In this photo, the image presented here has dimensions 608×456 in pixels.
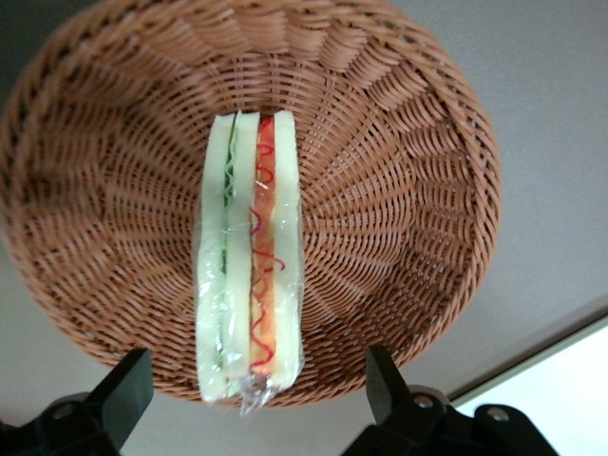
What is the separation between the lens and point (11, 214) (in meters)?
0.20

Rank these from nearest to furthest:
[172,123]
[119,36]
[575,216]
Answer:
[119,36]
[172,123]
[575,216]

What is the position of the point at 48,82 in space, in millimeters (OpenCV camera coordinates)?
(-119, -70, 170)

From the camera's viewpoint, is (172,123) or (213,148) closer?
(213,148)

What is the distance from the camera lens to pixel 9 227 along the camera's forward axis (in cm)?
20.2

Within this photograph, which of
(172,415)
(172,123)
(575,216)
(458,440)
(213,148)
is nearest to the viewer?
(458,440)

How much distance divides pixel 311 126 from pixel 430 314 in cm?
15.6

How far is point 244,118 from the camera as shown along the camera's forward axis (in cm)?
20.4

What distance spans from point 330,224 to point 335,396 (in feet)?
0.46

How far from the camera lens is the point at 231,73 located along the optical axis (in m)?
0.21

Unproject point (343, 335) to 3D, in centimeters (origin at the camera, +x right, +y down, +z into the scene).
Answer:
(3.0, 8.5, 30.4)

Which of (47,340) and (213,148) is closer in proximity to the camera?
(213,148)

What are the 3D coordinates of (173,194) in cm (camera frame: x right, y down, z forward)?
(-8.8, -2.5, 24.2)

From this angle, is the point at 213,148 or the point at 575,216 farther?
the point at 575,216

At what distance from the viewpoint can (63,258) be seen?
0.23 m

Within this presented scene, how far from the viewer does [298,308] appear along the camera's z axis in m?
0.19

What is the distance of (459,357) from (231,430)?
25.5 cm

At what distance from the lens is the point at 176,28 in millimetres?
171

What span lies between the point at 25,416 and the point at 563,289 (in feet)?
1.73

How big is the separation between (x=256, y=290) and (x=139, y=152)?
121 mm

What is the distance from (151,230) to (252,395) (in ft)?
0.46

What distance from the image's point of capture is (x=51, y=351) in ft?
1.05

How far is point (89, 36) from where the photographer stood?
0.534ft
